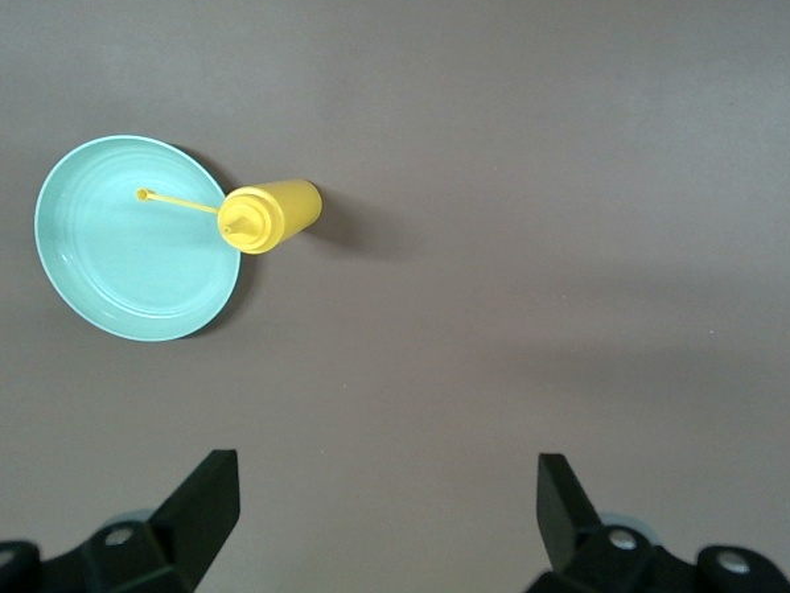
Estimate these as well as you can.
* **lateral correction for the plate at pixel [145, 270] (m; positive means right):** -0.264
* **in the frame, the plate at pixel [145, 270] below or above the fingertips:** above
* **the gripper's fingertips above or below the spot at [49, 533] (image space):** above
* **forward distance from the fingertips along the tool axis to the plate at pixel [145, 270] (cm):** 35.0
